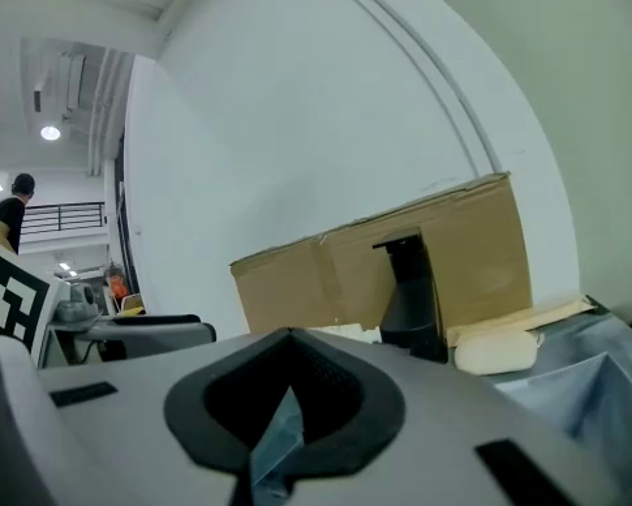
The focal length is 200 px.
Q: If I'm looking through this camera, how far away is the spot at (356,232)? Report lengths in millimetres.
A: 317 millimetres or so.
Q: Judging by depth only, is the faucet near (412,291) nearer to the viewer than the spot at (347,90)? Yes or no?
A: Yes
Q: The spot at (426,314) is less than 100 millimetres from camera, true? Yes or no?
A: No
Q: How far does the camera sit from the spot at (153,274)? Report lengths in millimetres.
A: Looks like 1108 millimetres.
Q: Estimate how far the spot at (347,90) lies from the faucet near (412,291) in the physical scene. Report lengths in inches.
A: Somewhere around 14.5 inches.
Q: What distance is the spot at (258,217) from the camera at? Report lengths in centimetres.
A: It's 47.1 centimetres away.
